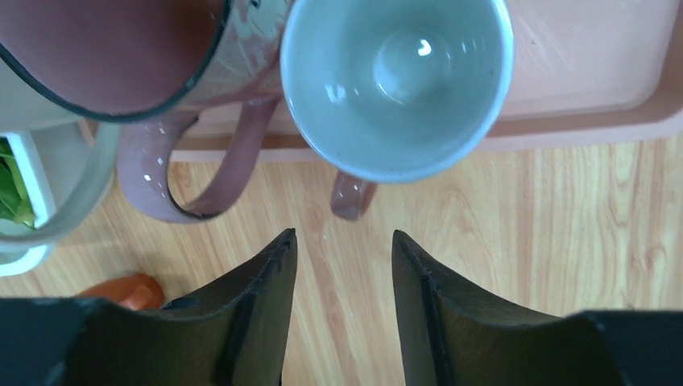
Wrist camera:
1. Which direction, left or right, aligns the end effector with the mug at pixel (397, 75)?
Looks like right.
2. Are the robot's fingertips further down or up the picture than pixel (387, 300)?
In the picture, the robot's fingertips appear further up.
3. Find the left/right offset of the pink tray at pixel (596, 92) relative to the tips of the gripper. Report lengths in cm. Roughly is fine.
Something like 12 cm right.
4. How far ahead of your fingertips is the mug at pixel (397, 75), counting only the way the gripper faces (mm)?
That'd be 73 mm.
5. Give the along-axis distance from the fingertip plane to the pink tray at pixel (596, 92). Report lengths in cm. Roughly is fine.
6 cm.
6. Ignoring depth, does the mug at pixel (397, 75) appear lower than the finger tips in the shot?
No.
